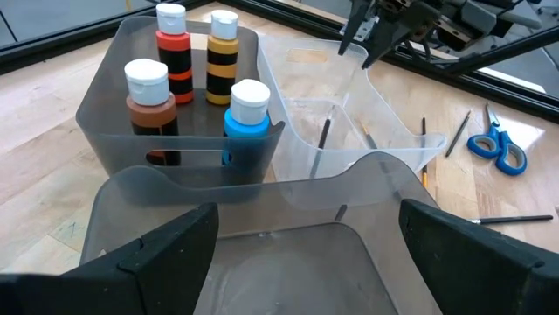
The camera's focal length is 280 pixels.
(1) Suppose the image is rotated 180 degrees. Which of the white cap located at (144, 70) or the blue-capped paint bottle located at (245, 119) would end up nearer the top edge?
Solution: the blue-capped paint bottle
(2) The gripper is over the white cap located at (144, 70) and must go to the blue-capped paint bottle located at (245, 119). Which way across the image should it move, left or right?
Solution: right
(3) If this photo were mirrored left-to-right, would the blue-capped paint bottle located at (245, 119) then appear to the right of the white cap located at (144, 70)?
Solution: no
